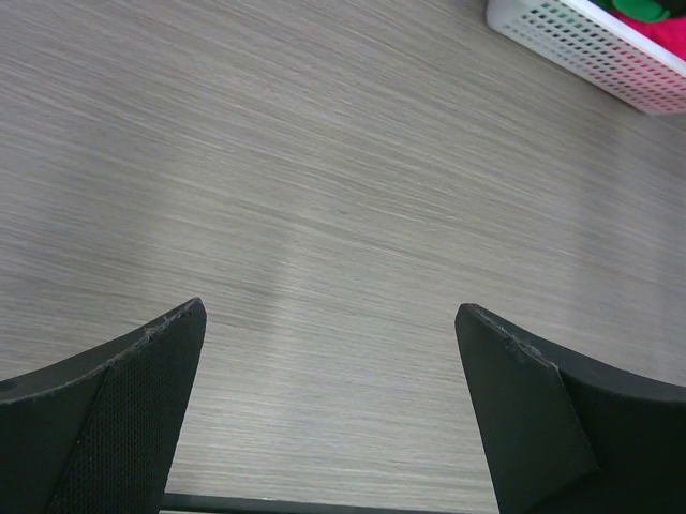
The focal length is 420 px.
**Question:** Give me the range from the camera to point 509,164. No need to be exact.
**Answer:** Roughly 0.45 metres

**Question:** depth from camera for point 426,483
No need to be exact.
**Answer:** Roughly 0.38 metres

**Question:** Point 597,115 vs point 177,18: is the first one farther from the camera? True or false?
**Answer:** True

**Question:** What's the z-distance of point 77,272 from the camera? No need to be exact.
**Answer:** Roughly 0.30 metres

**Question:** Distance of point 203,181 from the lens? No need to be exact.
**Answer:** Roughly 0.33 metres

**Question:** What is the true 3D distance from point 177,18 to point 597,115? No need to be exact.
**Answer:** Roughly 0.47 metres

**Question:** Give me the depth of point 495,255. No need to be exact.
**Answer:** Roughly 0.43 metres

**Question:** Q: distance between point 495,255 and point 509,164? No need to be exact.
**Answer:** Roughly 0.10 metres

